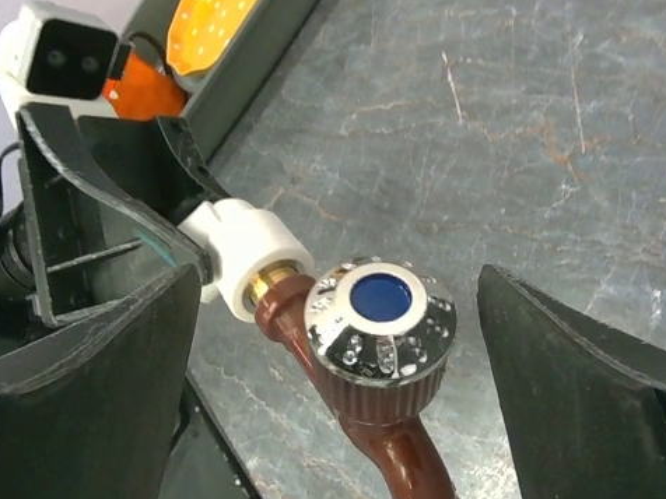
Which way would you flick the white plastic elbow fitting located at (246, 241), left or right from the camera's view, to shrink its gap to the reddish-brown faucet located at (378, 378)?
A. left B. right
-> B
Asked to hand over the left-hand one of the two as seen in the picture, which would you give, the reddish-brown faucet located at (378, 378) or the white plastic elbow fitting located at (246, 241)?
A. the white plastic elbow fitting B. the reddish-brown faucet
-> A
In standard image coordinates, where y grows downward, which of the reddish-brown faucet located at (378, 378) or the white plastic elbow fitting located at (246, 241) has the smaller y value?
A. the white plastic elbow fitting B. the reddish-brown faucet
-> A
